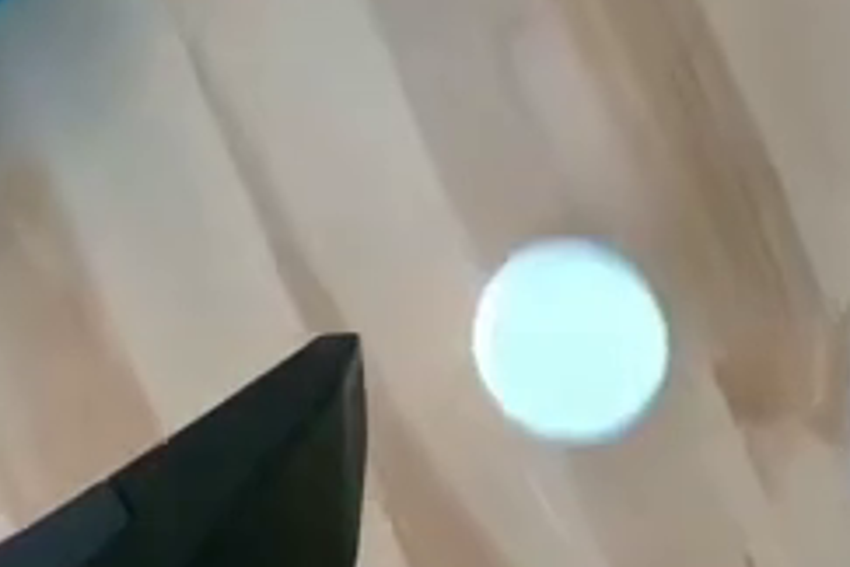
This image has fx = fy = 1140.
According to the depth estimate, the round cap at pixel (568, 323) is 218 millimeters from the camera.
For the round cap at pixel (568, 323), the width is 37 millimeters.
